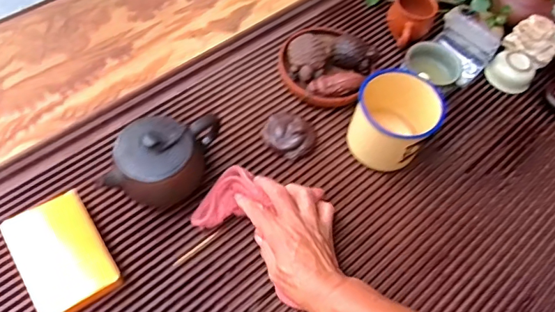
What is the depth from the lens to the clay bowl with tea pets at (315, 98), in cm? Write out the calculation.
Opposite edges: (319, 26), (319, 107)
Actual span across the line of sight ≈ 10.9 cm
Span in the image = 107 - 26 = 81 px
Focal length ≈ 470 px
Depth = focal length · actual span / span in the image = 470 · 10.9 / 81 = 63.2 cm
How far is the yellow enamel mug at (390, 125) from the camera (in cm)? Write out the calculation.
Opposite edges: (418, 76), (364, 165)
Actual span across the line of sight ≈ 12.9 cm
Span in the image = √((418 - 364)² + (165 - 76)²) = 104 px
Depth = focal length · actual span / span in the image = 470 · 12.9 / 104 = 58.3 cm
